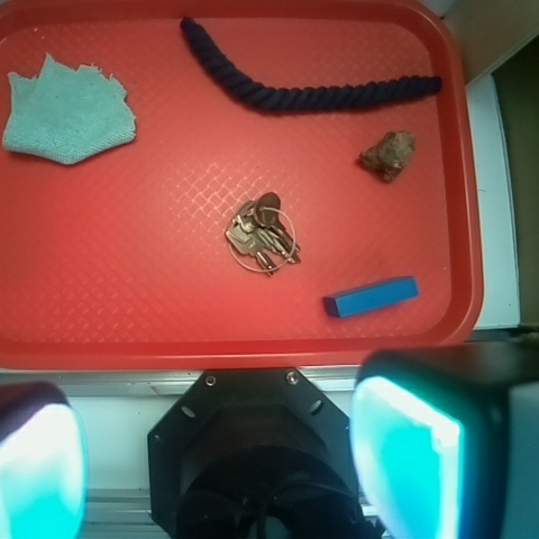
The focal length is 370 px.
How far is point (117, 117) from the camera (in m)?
0.288
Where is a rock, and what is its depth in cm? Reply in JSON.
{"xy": [390, 155], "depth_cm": 27.1}
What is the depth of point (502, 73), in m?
0.299
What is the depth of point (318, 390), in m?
0.262
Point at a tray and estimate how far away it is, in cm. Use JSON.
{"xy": [106, 304], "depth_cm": 28.6}
